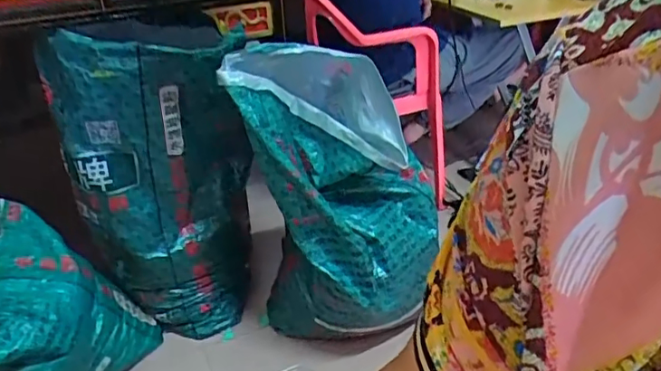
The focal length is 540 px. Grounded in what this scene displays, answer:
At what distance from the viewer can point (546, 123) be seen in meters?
0.208

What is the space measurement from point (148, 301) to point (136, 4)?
57.3 cm

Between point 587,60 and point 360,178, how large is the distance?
2.520ft

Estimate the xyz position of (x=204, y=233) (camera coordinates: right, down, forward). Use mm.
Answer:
(-245, 92, 1058)

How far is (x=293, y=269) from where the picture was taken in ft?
3.412

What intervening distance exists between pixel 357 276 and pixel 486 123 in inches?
36.43

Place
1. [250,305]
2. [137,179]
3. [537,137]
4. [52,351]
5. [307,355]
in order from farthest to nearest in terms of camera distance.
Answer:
[250,305], [307,355], [137,179], [52,351], [537,137]

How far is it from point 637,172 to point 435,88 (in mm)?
1117

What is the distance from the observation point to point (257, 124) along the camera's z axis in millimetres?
805

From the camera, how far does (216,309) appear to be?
1.125 m

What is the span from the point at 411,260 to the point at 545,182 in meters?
0.782

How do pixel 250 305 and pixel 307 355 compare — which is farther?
pixel 250 305

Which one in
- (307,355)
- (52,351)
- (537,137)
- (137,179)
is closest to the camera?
(537,137)

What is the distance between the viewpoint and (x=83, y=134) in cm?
87.4

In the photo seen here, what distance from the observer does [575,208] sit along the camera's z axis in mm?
197

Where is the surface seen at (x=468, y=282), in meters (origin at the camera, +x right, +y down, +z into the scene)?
(0.065, 0.046, 0.255)

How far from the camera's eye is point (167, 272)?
104.8 cm

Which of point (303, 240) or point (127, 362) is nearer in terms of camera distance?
point (303, 240)

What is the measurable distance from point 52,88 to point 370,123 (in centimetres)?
51.2

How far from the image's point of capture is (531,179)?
8.28 inches

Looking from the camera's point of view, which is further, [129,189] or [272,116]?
[129,189]

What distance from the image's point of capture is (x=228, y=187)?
109.1 centimetres

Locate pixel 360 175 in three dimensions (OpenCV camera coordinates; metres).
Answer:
(0.053, -0.017, 0.959)
